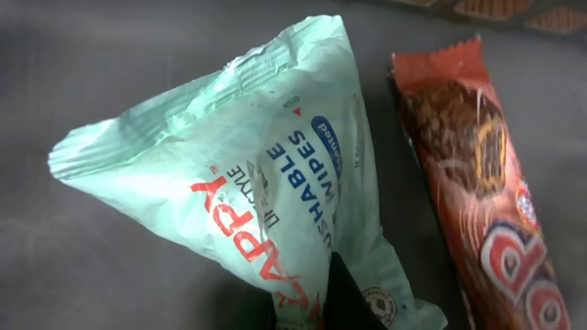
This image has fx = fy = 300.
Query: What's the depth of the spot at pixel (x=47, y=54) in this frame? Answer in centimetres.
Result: 9.2 cm
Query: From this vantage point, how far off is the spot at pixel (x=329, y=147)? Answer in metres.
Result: 0.089 m
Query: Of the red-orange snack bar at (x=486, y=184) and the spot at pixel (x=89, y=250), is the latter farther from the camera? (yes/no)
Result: No
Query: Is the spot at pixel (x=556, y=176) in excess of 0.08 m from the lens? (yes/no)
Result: Yes
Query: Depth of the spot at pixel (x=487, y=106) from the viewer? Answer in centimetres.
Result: 12.3 cm
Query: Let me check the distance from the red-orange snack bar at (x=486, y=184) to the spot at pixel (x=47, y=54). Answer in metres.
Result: 0.166 m
